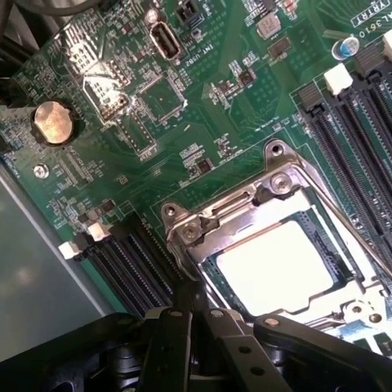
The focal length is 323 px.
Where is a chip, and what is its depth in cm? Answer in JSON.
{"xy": [275, 265], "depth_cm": 14.5}
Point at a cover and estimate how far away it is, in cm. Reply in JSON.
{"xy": [243, 205], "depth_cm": 14.1}
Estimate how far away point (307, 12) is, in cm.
11.9
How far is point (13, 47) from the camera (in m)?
0.16
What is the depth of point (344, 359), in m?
0.08
